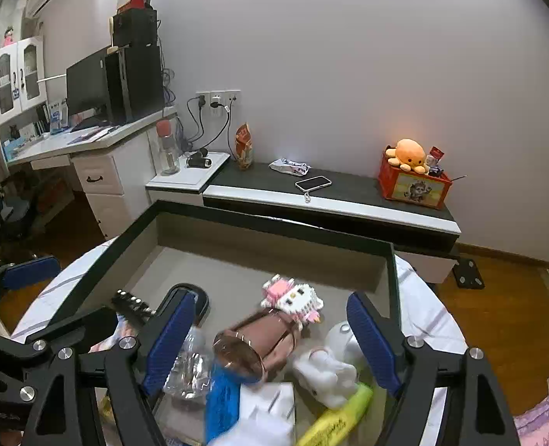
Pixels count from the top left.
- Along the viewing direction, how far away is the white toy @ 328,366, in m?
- About 0.133m
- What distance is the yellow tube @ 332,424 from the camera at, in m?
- About 0.123m
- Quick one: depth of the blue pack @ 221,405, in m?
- About 0.133m
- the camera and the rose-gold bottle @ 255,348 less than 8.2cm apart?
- No
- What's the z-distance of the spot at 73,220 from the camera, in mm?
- About 1466mm
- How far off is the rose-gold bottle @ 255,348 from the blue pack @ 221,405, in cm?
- About 6.0cm
